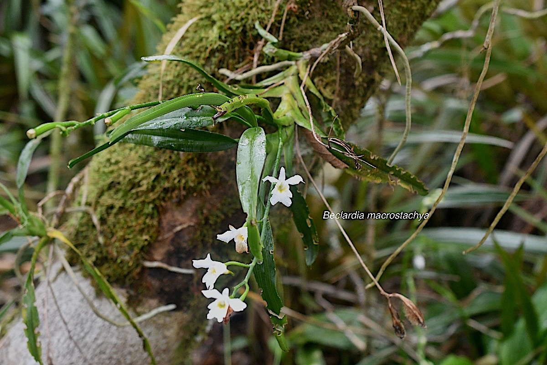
Prompt: How wide should I open the fingers to get around the curved stem at column 407, row 76?
Response: 0.4 centimeters.

Prompt: What is the depth value of the green strap-shaped leaf at column 177, row 121?
a: 6.1 centimeters
b: 2.8 centimeters
c: 13.4 centimeters
d: 29.4 centimeters
Response: d

Prompt: Along the viewing direction, how far away is the dried seed pod at column 396, row 321?
a: 30.7 centimeters
b: 14.9 centimeters
Response: a

Prompt: Which of the two, the thin brown twig at column 336, row 220 or the dried seed pod at column 396, row 321, is bigger when measured along its longest axis?
a: the thin brown twig
b: the dried seed pod
Response: a

